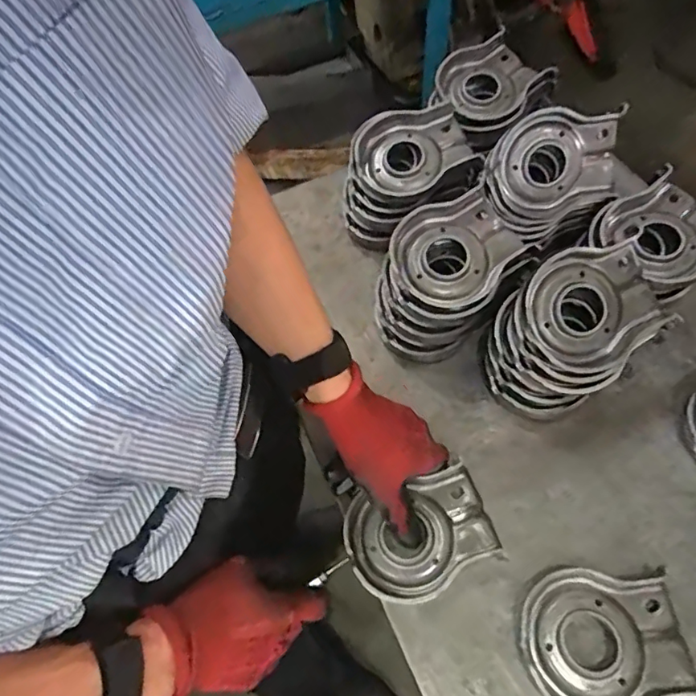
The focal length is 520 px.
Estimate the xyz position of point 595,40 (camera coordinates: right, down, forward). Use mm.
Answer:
(901, -1117, 1889)

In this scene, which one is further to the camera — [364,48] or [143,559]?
[364,48]

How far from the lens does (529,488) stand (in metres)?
0.49

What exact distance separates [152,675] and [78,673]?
0.160 feet

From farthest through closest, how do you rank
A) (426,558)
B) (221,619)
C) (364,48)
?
(364,48) > (426,558) > (221,619)

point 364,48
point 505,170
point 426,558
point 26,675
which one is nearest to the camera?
point 26,675

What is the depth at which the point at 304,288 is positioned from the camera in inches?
14.65

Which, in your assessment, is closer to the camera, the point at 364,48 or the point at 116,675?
the point at 116,675

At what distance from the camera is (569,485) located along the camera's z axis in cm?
48.1

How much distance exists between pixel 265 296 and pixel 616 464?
1.242 feet

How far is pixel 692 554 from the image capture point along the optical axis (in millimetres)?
446

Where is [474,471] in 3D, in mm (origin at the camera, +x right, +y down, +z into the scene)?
(120, 117, 492)

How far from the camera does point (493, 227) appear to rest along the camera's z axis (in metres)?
0.52

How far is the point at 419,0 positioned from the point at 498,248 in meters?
1.39

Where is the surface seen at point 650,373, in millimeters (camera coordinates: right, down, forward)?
(318, 27, 547)

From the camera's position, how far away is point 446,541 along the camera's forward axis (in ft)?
1.46

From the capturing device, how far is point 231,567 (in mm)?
400

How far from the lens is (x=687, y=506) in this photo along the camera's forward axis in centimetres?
46.9

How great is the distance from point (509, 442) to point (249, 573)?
0.27 m

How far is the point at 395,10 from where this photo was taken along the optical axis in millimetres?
1617

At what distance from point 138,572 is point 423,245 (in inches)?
14.72

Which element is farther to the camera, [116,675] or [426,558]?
[426,558]

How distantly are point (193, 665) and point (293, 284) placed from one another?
0.27 m
